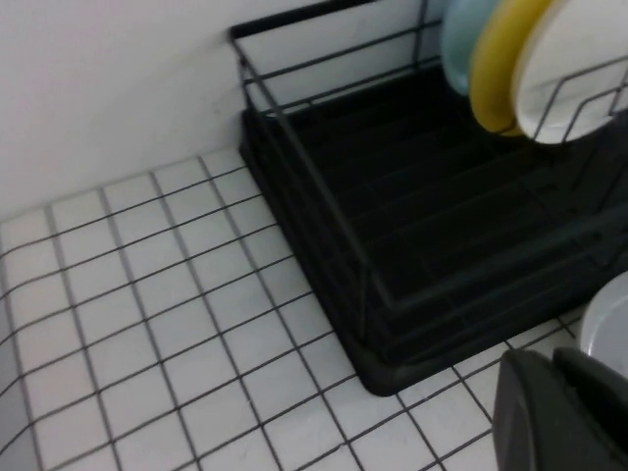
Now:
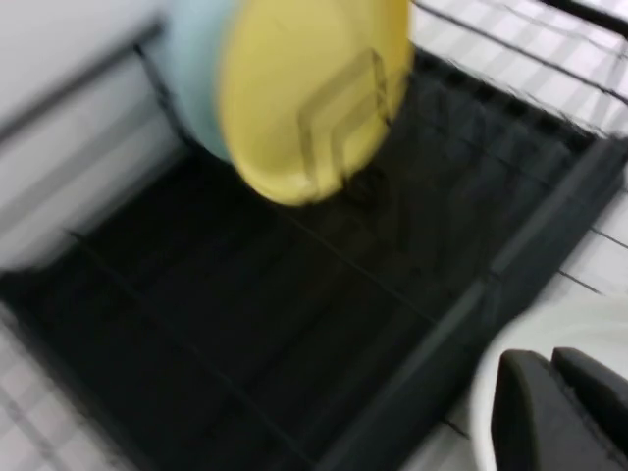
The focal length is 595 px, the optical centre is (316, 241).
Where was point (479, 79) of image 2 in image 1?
out of view
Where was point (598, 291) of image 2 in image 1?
out of view
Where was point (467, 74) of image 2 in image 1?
out of view
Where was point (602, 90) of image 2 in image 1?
out of view
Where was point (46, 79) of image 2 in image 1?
out of view
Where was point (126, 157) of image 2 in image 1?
[368, 65]
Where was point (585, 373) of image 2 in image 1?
on the gripper
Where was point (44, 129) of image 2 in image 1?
[329, 20]
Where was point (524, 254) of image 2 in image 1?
out of view
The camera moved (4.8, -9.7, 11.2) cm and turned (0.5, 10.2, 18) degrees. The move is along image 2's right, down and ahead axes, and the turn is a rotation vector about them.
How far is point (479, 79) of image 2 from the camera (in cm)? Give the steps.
Same point in image 1: out of view, so can't triangulate
Depth by eye ≈ 56.1 cm
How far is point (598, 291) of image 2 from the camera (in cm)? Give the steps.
Same point in image 1: out of view, so can't triangulate
Depth by eye ≈ 43.9 cm
